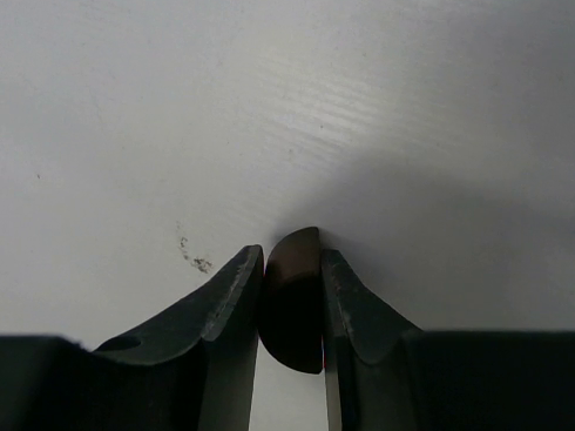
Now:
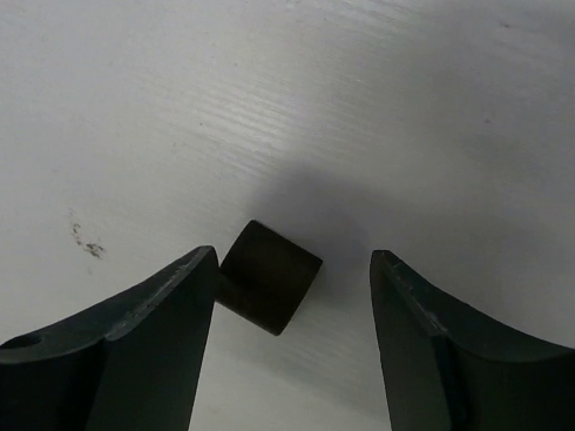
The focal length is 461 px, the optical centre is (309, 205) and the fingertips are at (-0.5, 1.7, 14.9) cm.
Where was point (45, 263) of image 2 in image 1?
[153, 278]
